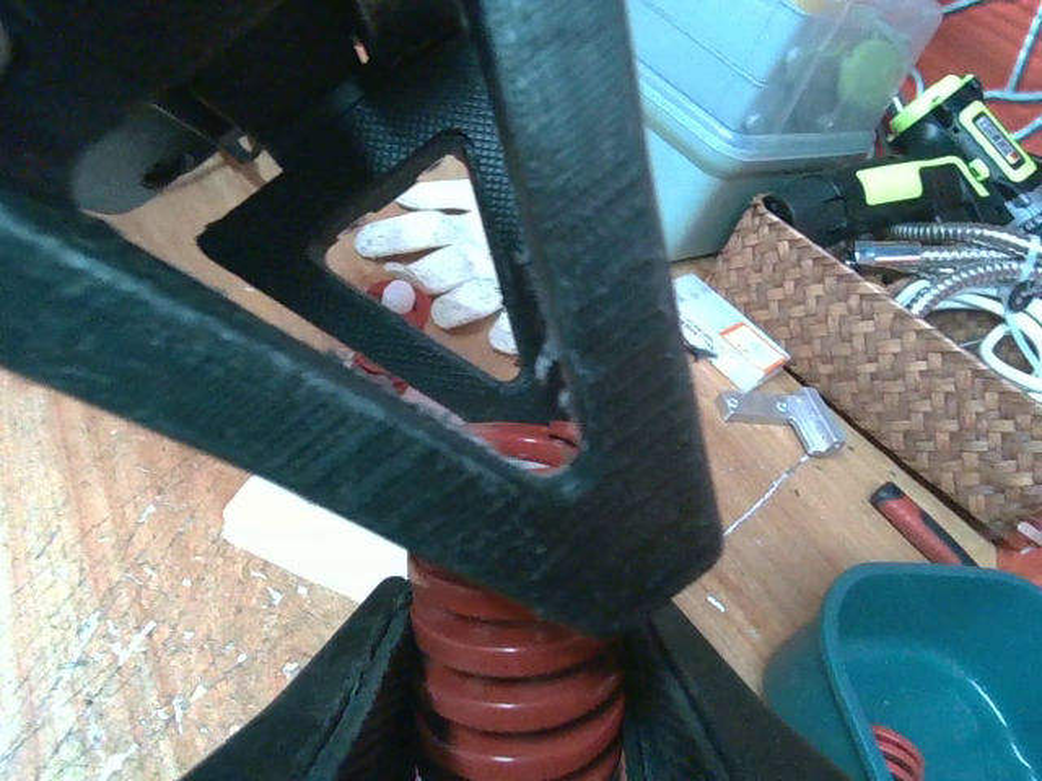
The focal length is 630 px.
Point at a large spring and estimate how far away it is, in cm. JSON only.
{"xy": [518, 692], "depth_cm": 7.1}
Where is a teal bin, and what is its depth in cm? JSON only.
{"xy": [923, 651], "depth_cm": 31.6}
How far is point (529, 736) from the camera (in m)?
0.073
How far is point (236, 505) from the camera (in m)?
0.249
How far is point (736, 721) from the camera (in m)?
0.055
